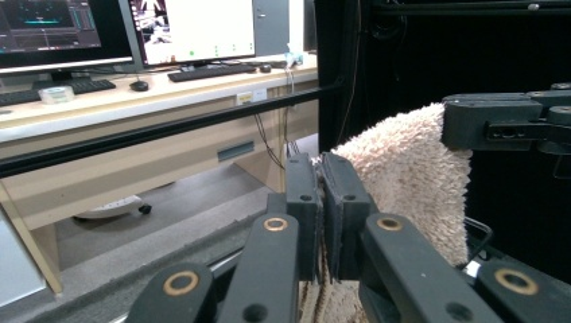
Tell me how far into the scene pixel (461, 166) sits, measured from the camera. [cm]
16.0 cm
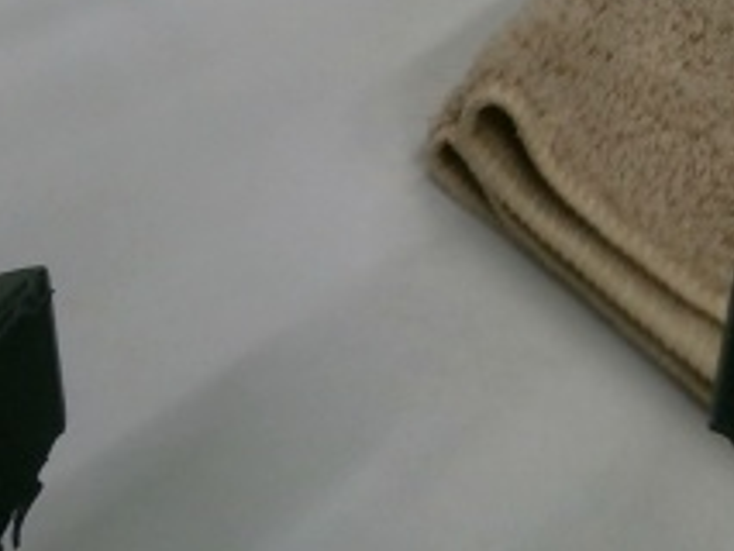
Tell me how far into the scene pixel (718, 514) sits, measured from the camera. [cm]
15.2 cm
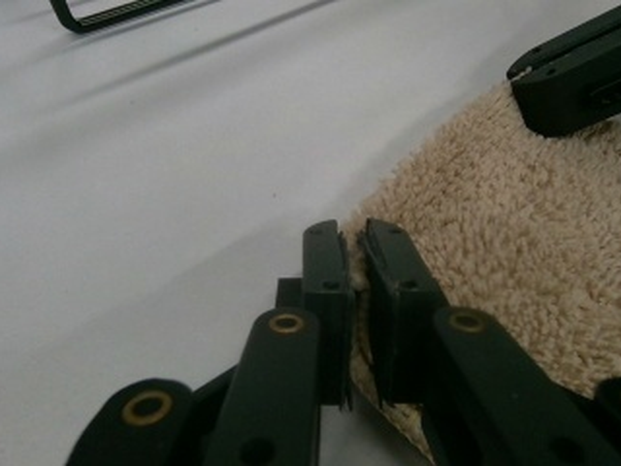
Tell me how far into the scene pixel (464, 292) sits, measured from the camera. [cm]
9.7 cm
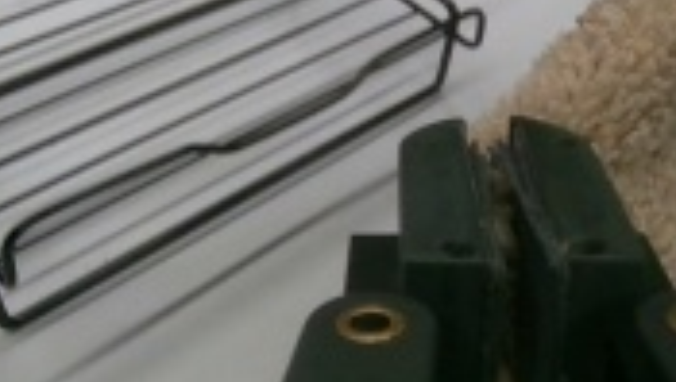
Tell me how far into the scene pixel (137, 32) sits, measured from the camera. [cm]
38.1 cm
